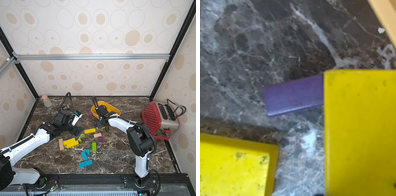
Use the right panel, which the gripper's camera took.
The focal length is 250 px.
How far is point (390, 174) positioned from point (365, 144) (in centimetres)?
1.2

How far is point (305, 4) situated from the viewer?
0.500ft

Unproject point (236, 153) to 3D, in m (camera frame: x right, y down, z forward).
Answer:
(-0.031, 0.027, 0.156)

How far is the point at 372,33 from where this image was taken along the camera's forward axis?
143mm

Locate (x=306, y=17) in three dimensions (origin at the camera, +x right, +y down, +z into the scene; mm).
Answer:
(6, -46, 153)

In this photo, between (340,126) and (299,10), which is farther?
(299,10)

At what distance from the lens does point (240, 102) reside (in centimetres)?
16.9

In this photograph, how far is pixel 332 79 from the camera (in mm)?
83

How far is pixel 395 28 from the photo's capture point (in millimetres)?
78

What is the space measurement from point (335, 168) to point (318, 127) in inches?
2.83

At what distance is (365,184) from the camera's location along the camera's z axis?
0.274 ft

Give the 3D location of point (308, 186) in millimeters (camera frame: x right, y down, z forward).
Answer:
(8, 49, 163)

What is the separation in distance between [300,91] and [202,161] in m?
0.07

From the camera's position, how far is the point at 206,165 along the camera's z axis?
0.528ft

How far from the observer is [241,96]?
168mm

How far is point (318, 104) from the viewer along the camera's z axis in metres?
0.13

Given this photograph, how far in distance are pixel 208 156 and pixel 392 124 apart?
11.4cm

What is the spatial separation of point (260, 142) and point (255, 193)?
0.088ft

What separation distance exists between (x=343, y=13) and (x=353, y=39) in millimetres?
16
